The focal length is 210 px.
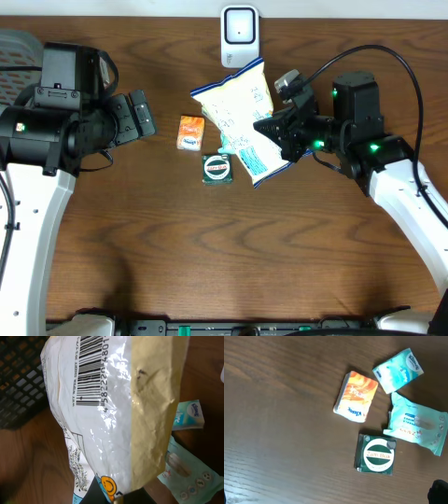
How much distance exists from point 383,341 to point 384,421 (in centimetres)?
14.8

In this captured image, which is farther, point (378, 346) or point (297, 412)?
point (378, 346)

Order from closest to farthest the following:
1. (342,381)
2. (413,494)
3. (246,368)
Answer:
(246,368)
(342,381)
(413,494)

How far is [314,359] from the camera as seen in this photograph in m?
0.362

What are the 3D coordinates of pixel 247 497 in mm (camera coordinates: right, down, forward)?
(-140, 123, 331)

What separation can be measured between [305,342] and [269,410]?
0.132 m

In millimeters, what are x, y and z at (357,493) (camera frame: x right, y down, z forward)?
(38, 129, 381)

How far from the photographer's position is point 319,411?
1.194ft

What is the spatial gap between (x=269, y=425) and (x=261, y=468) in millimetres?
70

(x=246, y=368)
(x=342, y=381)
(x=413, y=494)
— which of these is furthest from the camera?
(x=413, y=494)

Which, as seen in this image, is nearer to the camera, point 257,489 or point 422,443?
point 257,489

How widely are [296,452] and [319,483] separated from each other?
0.066 meters

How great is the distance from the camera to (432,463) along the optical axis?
1.392 ft

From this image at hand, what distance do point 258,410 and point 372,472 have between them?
0.701ft

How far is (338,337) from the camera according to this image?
0.375 meters

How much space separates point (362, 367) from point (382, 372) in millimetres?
38

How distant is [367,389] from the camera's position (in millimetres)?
359

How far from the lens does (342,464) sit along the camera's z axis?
374 millimetres

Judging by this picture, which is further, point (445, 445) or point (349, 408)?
point (445, 445)

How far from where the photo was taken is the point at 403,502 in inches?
15.98

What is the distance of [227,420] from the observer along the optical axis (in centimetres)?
32.4

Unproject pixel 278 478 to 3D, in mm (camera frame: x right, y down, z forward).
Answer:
(-94, 96, 345)

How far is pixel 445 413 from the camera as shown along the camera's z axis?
1.323ft
